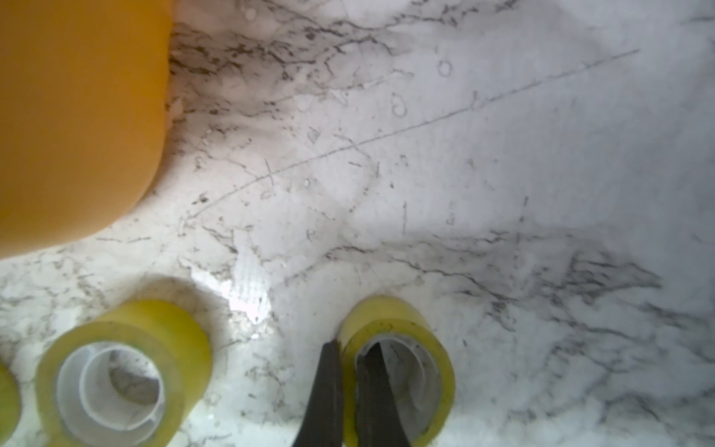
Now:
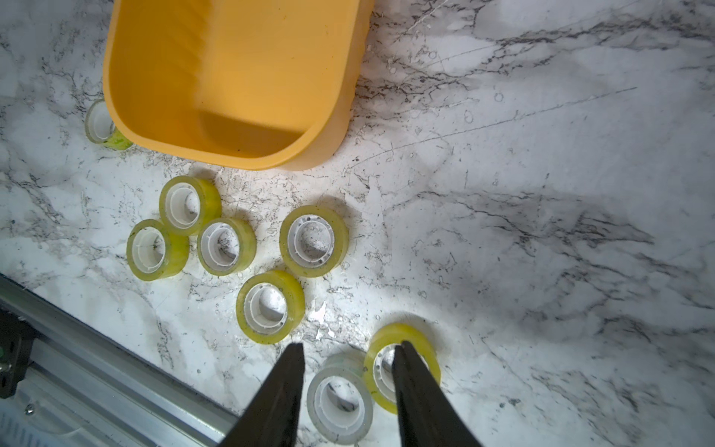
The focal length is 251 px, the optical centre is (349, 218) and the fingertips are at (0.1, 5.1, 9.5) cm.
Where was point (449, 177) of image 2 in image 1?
[376, 218]
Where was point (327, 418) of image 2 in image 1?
out of view
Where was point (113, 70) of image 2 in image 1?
out of view
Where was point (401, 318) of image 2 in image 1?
out of view
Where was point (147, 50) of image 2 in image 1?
out of view
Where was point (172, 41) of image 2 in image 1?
out of view
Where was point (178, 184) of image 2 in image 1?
out of view
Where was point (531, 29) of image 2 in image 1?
out of view
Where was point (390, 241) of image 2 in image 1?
[289, 343]
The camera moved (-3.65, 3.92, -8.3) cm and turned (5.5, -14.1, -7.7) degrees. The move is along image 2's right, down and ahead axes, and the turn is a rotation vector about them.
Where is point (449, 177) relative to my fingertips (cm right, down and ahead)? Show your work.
In image 1: (376, 218)
Lens distortion: small
With the camera's turn undone = (376, 218) rotated by (-5.5, 14.1, 7.7) degrees = (440, 251)
Shift in y = 251 - 177 = 74 px
Pixels from centre = 251 - 218 = 33 px
Depth = (focal length * move down - pixels from centre * move ahead) / shift = (251 * 3.92 - 33 * (-8.3)) / 74 = (983.92 - (-273.9)) / 74 = 1257.82 / 74 = 17.0 cm
Right of the camera: about 6.8 cm
Down from the camera: about -2.6 cm
Offset = (right, down, depth) - fingertips = (6.8, -2.6, 17.0) - (0.1, 5.1, 9.5) = (6.7, -7.7, 7.5) cm
Would closing now pinch that exact spot? no
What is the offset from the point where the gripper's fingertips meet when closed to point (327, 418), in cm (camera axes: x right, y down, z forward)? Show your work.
In image 1: out of view, so can't triangulate
Estimated depth: about 17.6 cm
Right of the camera: about -1.5 cm
Down from the camera: about 13.1 cm
Offset = (right, down, depth) - fingertips = (-1.5, 13.1, 17.6) - (0.1, 5.1, 9.5) = (-1.6, 8.0, 8.1) cm
Would closing now pinch that exact spot? no
